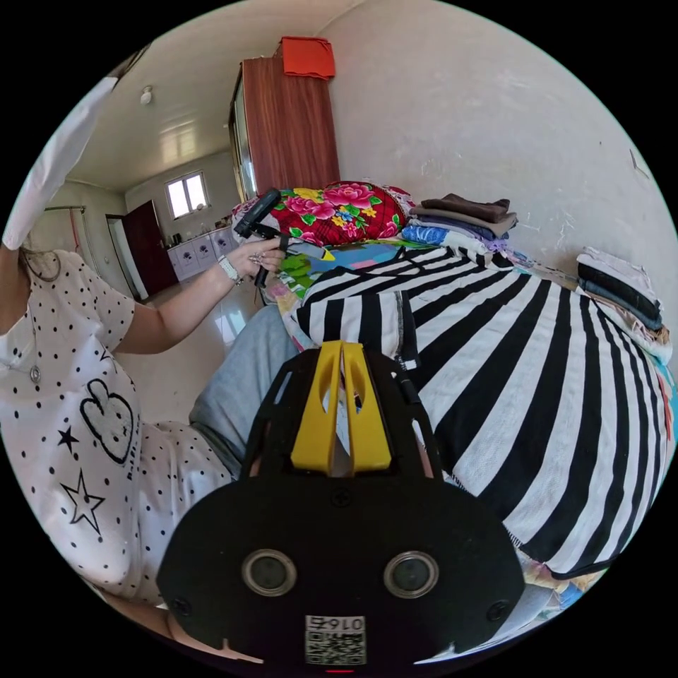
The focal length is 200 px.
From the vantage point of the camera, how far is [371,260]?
68.2cm

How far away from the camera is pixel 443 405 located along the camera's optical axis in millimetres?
203

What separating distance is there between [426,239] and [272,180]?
1.38 m

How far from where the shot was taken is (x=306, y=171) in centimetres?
129.7

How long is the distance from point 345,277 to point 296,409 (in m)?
0.50

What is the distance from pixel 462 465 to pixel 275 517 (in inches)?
7.53

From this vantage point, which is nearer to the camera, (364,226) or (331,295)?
(331,295)

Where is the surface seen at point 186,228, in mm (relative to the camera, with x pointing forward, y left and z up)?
(3312, 3634, 2750)

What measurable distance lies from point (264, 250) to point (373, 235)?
0.78m

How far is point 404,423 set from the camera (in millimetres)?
71

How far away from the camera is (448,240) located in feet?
2.40

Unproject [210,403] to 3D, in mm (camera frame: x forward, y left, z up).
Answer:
(421, 325, -140)

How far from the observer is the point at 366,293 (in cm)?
44.6

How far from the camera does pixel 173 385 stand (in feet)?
4.15

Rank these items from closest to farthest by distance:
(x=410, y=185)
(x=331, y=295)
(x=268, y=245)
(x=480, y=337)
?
(x=480, y=337) → (x=268, y=245) → (x=331, y=295) → (x=410, y=185)

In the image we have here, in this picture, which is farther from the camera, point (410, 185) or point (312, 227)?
point (410, 185)

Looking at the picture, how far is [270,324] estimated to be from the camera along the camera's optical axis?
1.823 ft

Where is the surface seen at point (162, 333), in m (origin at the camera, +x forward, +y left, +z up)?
(0.354, 0.422, 0.031)

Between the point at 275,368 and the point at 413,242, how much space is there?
2.897 feet

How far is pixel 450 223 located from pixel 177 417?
1942 mm

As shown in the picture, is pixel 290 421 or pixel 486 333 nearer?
pixel 290 421

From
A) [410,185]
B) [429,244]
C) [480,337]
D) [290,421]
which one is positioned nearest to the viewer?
[290,421]

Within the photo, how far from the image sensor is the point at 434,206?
75.2 centimetres
